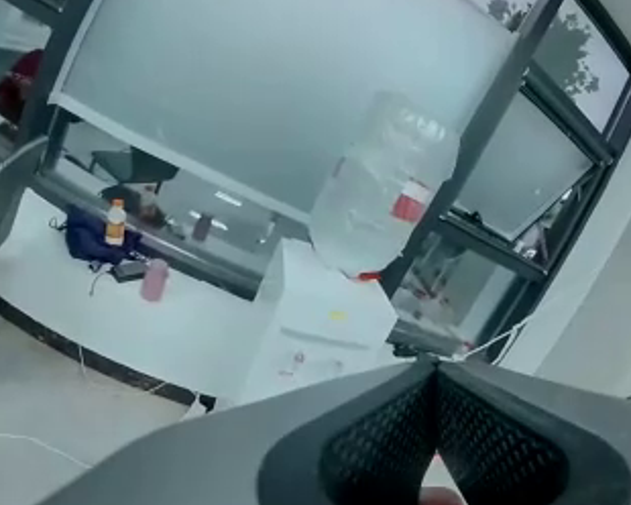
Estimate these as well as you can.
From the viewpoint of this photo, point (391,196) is 66 cm away.
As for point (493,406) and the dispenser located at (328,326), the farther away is the dispenser located at (328,326).
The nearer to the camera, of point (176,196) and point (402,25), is point (402,25).
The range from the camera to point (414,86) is 110 cm.
